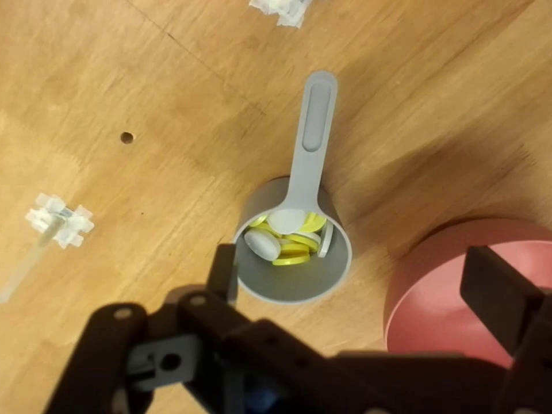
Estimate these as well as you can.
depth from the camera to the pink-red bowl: 39 centimeters
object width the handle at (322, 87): 2 centimeters
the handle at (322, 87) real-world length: 9 centimeters
